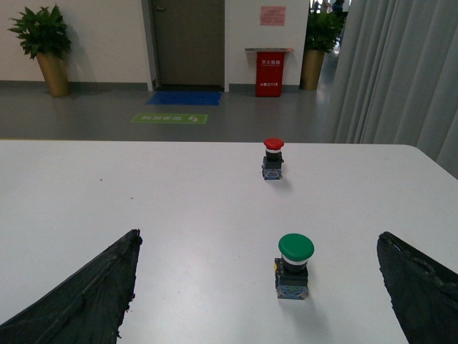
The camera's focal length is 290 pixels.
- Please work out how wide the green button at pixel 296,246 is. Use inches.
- Approximately 1.4 inches.
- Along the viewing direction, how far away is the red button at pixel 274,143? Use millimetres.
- Roughly 531 millimetres.
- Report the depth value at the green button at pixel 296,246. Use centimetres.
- Depth: 29.4 centimetres.
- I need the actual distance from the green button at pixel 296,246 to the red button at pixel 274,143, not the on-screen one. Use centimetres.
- I get 27.2 centimetres.
